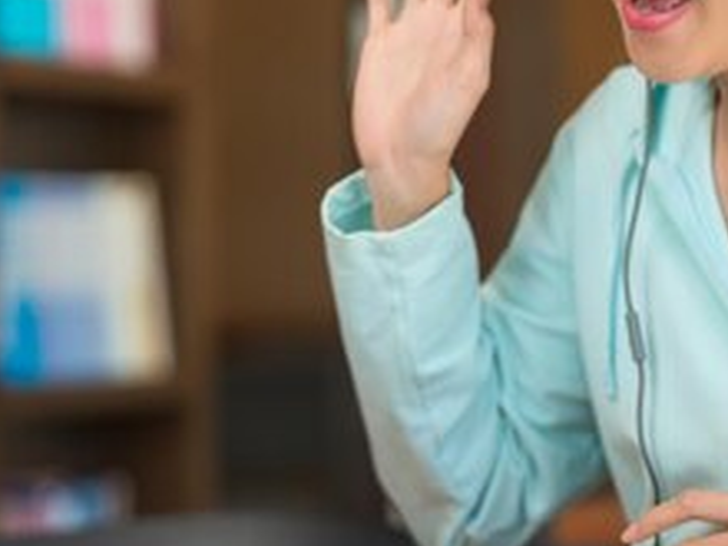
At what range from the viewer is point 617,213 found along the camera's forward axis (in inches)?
73.6

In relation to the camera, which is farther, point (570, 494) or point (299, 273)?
point (299, 273)

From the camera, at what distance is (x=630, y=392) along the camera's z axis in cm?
182

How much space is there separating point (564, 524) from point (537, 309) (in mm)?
1702

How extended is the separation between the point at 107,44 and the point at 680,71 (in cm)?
241

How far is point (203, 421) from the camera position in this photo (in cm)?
415

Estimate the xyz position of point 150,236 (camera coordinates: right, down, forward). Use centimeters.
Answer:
(-33, -6, 410)

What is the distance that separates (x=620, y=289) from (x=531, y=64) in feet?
13.4

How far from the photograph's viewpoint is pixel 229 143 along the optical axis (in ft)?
25.5

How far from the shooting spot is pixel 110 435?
4149 mm

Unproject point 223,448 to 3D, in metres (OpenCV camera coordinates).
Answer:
(-0.39, 0.48, 7.45)

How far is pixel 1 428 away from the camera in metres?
3.73

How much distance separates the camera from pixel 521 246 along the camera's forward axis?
197 cm

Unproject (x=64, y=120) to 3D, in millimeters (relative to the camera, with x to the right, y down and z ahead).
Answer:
(-462, -235, 4133)

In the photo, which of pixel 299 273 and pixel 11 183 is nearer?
pixel 11 183

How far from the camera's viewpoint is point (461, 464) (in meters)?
1.90

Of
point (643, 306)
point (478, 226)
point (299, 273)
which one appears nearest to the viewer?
point (643, 306)

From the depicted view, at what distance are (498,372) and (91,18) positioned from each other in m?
2.15

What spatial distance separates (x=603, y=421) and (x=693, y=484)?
0.10 metres

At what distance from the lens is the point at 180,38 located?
4.17 m

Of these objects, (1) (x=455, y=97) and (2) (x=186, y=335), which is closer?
(1) (x=455, y=97)

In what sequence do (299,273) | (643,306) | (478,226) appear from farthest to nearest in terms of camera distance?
(299,273) → (478,226) → (643,306)

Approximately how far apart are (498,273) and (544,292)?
0.04m
